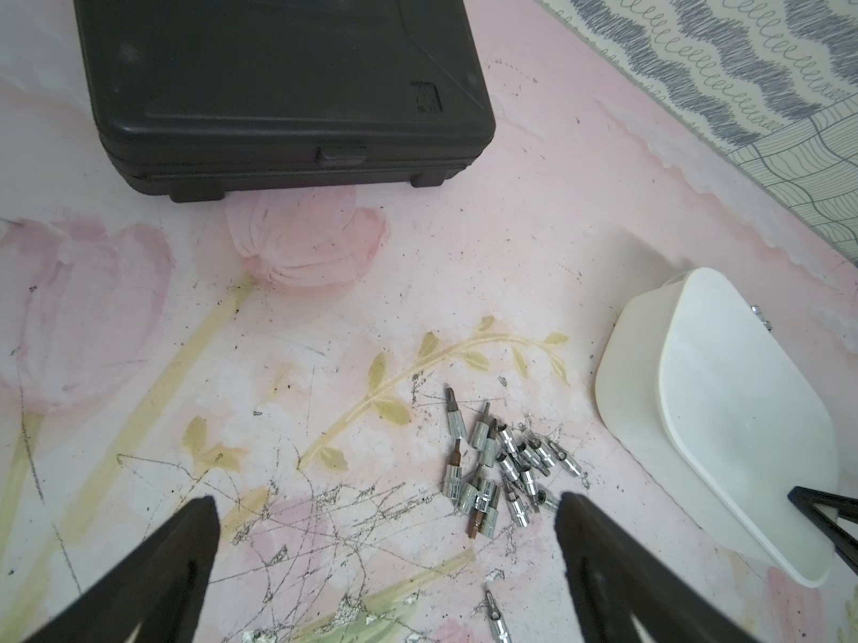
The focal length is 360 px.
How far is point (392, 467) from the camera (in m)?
0.24
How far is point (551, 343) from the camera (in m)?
0.31
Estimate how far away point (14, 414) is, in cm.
17.5
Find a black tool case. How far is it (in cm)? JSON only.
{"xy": [245, 95], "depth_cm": 18.0}
